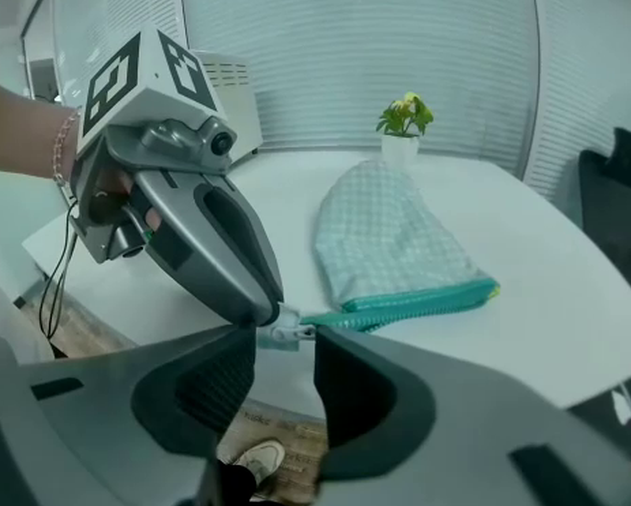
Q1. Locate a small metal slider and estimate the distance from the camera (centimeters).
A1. column 285, row 332, 11.5cm

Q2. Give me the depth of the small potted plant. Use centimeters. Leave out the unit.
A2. 37.8

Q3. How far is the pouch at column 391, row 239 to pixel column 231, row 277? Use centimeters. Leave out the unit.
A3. 16.4

